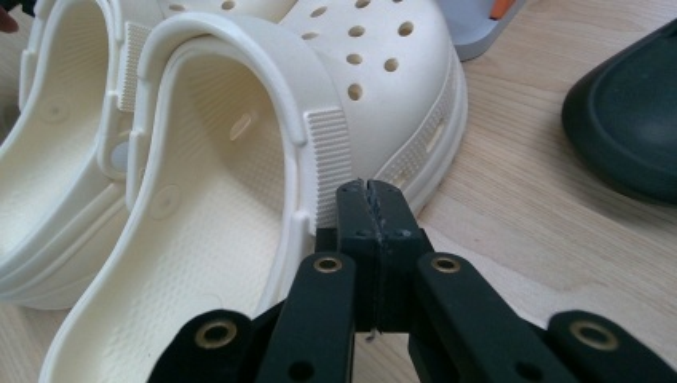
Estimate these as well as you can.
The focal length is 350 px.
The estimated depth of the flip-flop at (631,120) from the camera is 14.8cm.
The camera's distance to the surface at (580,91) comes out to 16.4cm.
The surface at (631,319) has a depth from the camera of 13.6cm.
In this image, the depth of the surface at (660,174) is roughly 13.4cm.
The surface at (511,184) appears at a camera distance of 17.2cm.
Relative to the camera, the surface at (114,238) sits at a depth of 17.3cm.
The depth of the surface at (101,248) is 17.1cm.
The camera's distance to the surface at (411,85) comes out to 14.5cm.
